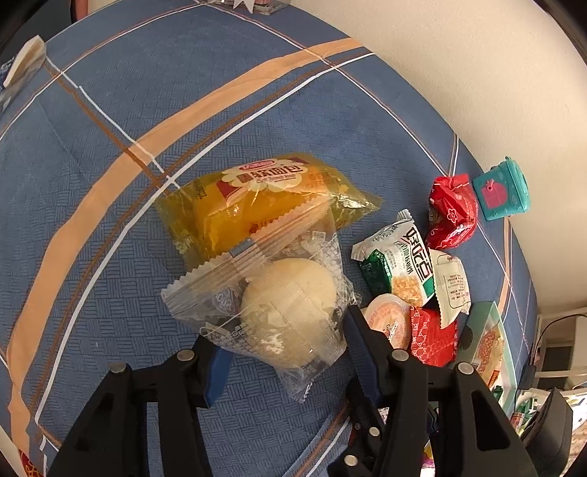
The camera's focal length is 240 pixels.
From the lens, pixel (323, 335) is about 0.10 m away.
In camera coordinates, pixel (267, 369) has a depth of 0.13 m.
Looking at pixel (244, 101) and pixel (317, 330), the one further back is pixel (244, 101).
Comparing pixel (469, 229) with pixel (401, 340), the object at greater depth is pixel (469, 229).
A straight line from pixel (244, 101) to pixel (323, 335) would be 0.18 m long.
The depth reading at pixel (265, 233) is 0.10 m.
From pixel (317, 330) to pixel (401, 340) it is 0.07 m.
